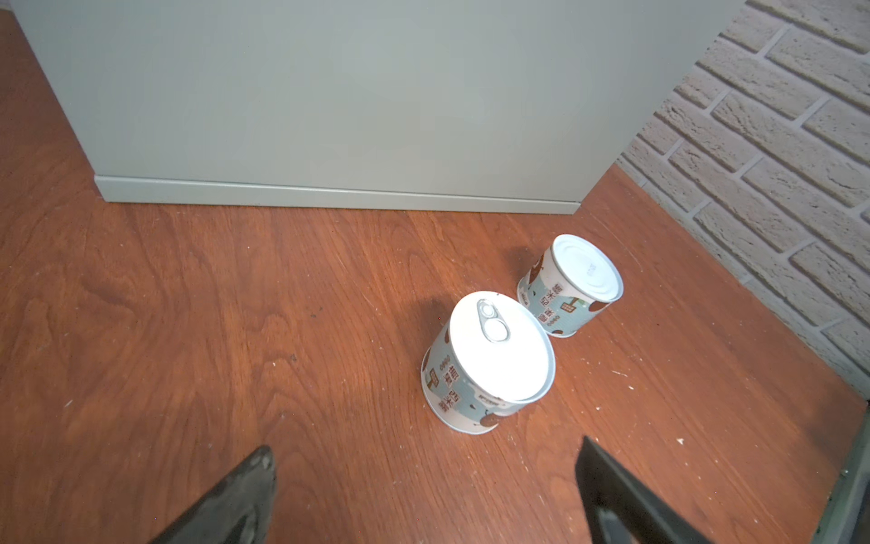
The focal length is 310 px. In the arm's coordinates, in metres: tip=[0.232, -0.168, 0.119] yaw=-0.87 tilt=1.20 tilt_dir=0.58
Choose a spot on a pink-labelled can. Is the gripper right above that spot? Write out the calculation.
Pink-labelled can: pixel (487, 371)
Spot straight below the gripper: (363, 512)
Offset right in the image ≈ 0.056 m
Offset up in the image ≈ 0.060 m
Image right, in the arm's axes = (cos(yaw), sin(yaw)) = (cos(-0.87), sin(-0.87)) = (0.645, -0.764)
Image up, in the arm's axes = (-sin(yaw), cos(yaw)) = (0.764, 0.645)
Move = offset right × image right + offset up × image up = 0.056 × (0.645, -0.764) + 0.060 × (0.764, 0.645) = (0.082, -0.004) m
New position = tip + move = (0.232, -0.168) + (0.082, -0.004) = (0.314, -0.172) m
Distance to move = √(0.082² + (-0.004)²) = 0.082 m
Lined up (within 0.02 m)? 0.082 ≥ 0.02, so no
